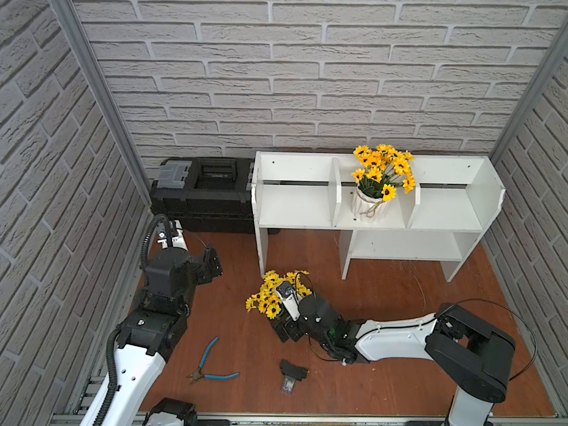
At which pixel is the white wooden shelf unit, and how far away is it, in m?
(452, 199), 0.902 m
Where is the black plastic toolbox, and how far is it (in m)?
(196, 194), 1.016 m
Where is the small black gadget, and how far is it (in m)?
(291, 374), 0.835 m
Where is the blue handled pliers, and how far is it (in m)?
(199, 375), 0.840 m
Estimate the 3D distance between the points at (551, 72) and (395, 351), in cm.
84.1
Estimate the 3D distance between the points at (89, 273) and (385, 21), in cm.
100.4
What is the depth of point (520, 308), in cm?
100.2
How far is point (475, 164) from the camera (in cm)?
84.7
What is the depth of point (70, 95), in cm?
82.6
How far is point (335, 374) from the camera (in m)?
0.854
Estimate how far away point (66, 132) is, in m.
0.806
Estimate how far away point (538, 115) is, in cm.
93.5
